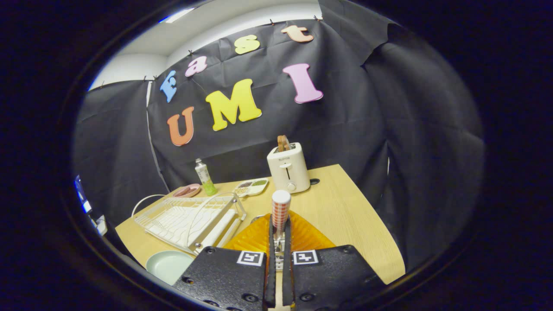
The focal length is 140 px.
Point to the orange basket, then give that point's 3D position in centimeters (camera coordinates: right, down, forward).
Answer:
[302,235], at (1.7, 6.8, 9.1)

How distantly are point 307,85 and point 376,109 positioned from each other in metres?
0.401

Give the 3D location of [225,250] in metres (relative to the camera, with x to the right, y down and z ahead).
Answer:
(-0.034, 0.065, 0.062)

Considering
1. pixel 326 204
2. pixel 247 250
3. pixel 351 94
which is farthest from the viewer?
pixel 351 94

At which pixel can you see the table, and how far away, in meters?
(345, 216), 0.273 meters

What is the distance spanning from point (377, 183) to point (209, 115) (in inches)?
45.31

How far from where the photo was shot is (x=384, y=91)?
0.440 metres

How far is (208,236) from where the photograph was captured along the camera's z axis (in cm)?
27.2

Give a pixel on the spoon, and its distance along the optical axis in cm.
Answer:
(281,211), 9.7 cm

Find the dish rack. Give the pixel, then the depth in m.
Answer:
[190, 218], 0.378 m

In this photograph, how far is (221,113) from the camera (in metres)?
0.735

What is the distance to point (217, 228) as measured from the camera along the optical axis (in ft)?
1.019

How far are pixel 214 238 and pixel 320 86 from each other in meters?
0.828

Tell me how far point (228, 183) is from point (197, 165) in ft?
0.763

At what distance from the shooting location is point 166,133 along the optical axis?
82.4 cm

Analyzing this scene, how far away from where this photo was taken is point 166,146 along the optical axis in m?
0.851

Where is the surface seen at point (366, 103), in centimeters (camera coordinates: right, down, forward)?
(45.1, -33.3, 56.9)

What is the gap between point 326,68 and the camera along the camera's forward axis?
1.828 feet

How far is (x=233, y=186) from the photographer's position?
2.224ft

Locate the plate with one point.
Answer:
(168, 264)

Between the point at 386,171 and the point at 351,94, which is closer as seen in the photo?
the point at 351,94

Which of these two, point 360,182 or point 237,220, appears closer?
point 237,220
